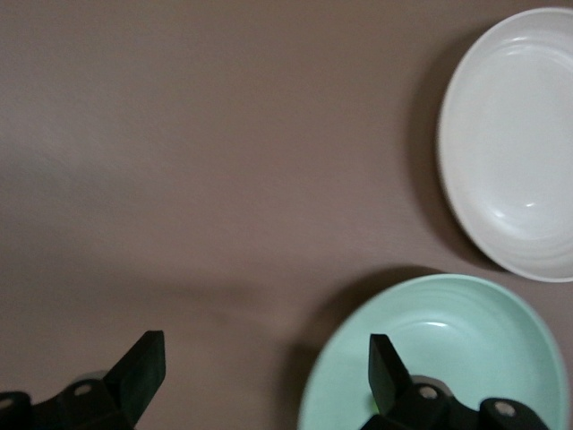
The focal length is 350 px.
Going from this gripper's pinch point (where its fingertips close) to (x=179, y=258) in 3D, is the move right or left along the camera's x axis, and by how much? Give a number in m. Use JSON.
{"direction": "left", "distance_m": 0.060}

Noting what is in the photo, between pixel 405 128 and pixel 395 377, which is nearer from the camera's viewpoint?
pixel 395 377

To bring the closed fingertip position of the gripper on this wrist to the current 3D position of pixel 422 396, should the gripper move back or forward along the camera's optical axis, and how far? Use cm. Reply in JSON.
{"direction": "back", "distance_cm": 6.2}

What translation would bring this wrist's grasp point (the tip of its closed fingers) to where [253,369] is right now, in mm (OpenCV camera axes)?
(-14, 39, 68)

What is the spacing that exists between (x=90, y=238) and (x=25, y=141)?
0.068m

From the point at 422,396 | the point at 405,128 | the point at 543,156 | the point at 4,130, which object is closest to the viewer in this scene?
the point at 422,396

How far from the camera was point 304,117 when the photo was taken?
0.790 feet

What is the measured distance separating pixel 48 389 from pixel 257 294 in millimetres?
135

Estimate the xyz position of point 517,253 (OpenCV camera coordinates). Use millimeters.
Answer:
(181, 27, 273)

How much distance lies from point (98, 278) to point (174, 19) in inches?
6.72

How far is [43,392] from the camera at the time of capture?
205 mm

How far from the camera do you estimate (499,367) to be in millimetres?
263

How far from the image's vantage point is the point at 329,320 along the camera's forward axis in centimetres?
24.5

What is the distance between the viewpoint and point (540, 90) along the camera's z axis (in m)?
0.281

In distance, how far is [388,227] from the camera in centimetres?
25.5

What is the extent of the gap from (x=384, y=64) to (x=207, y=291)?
205 millimetres

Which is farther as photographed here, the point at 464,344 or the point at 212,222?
the point at 464,344

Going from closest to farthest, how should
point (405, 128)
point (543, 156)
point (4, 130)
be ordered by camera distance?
point (4, 130), point (405, 128), point (543, 156)

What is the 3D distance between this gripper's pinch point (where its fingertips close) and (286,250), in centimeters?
8.5

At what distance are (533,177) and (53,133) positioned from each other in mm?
349

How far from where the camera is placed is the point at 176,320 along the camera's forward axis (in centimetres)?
22.2

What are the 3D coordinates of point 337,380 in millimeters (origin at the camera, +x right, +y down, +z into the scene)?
(33, 113, 241)

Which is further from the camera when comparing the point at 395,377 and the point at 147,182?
the point at 147,182

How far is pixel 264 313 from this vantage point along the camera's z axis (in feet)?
0.769

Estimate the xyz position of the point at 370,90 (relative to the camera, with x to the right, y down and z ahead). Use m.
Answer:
(0.059, -0.093, 0.252)

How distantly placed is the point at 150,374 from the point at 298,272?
123 millimetres

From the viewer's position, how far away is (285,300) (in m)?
0.237
